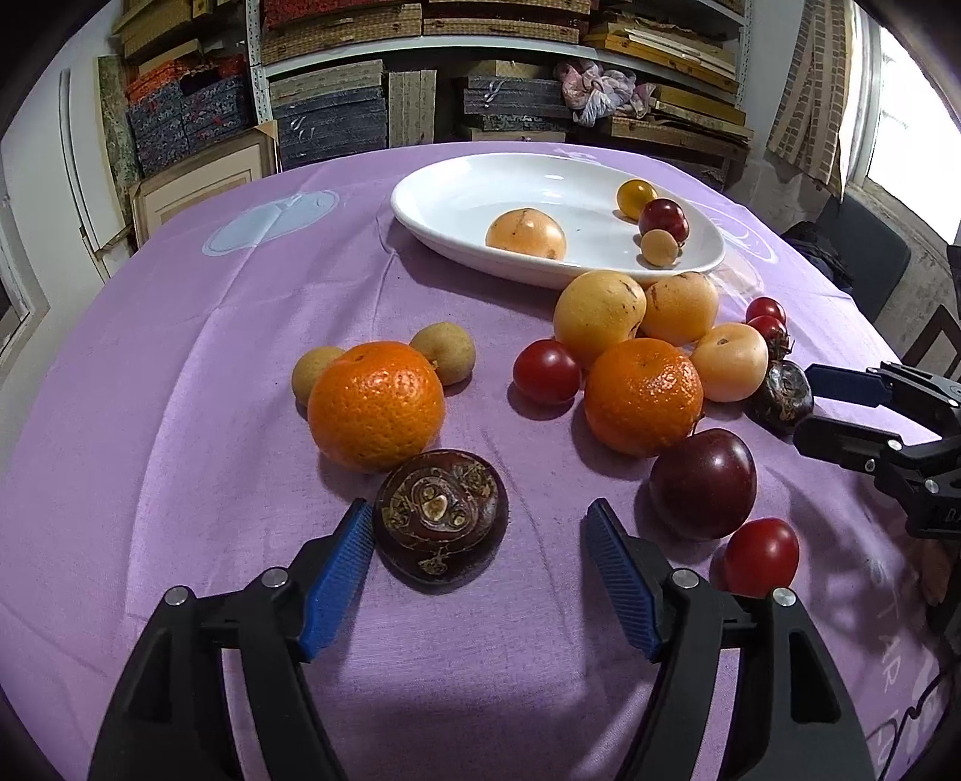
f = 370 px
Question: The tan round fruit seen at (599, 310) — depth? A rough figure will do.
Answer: 14 cm

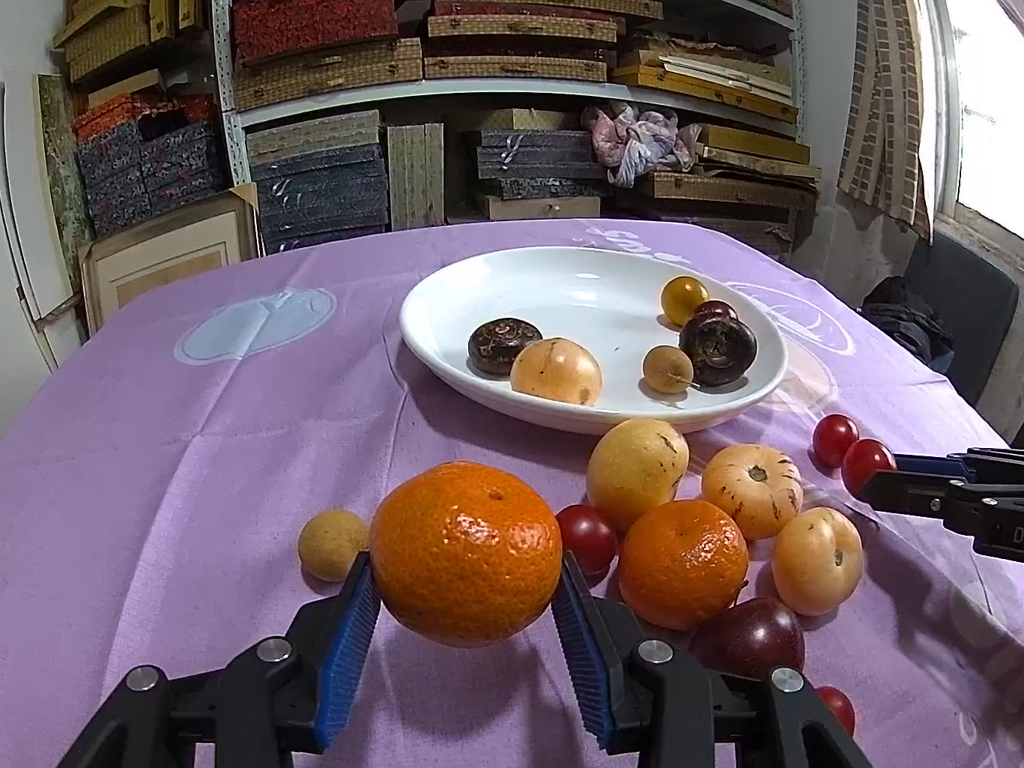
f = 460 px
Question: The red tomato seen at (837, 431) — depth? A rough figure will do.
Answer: 19 cm

